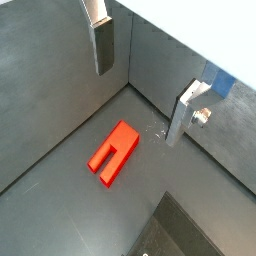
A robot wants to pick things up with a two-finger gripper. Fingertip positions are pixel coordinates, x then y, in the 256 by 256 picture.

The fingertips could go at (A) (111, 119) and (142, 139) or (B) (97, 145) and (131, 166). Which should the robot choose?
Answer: B

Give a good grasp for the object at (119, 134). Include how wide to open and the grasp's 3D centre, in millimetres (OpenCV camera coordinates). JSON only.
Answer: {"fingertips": [[101, 141], [129, 166]], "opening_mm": 72, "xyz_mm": [-20, 37, 318]}

